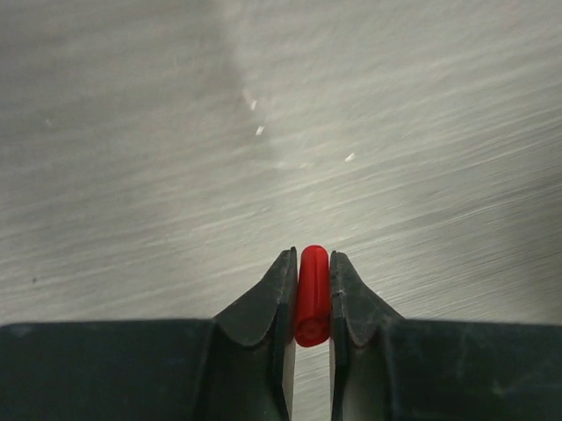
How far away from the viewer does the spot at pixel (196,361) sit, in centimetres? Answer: 3.9
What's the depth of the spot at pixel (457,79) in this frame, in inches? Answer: 8.4
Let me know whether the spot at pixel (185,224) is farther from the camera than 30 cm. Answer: No.
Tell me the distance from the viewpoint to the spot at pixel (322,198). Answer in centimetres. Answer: 23.7
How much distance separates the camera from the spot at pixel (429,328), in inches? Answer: 1.3
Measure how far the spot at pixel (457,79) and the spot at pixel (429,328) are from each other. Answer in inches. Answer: 8.7
